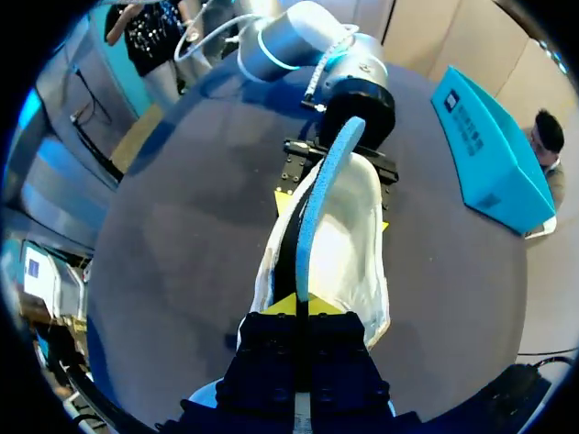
Pixel (x=428, y=170) or pixel (x=414, y=245): which one is nearer the camera?
A. pixel (x=428, y=170) B. pixel (x=414, y=245)
B

Pixel (x=176, y=246) — depth?
A. 36.5 cm B. 13.5 cm C. 59.9 cm D. 22.2 cm
D

How far away does pixel (x=230, y=185) sit from the point where this was shot?
A. 25.4 cm B. 45.6 cm C. 14.2 cm
A

